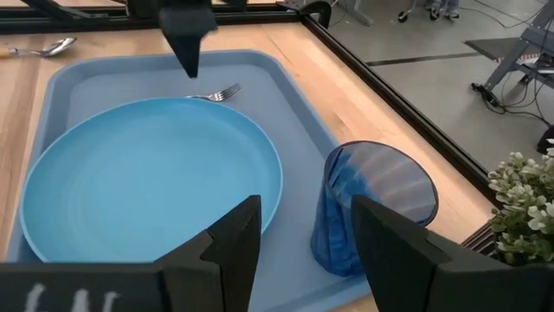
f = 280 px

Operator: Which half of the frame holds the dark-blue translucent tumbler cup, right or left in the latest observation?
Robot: right
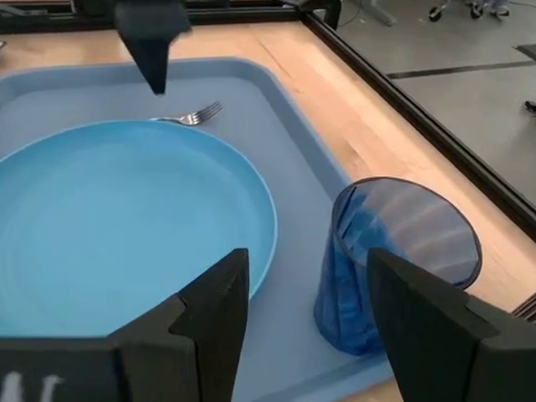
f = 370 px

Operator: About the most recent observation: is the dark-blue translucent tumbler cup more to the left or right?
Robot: right
